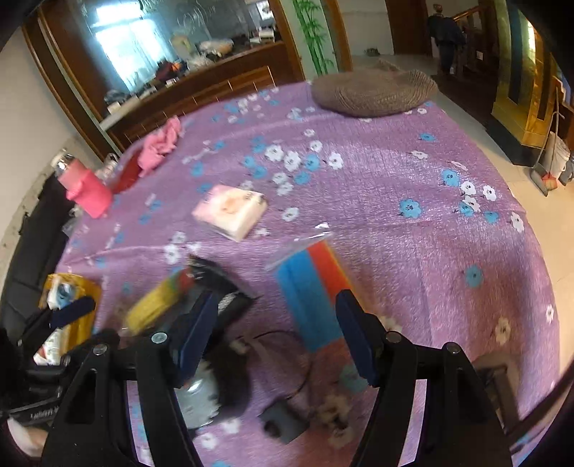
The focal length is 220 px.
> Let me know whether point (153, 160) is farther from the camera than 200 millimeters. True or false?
True
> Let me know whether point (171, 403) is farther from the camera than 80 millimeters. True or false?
False
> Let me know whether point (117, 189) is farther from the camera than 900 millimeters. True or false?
False
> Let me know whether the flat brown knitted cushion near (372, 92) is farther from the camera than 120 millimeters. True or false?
True
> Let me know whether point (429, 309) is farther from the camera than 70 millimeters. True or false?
True
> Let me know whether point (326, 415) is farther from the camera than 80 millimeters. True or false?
True
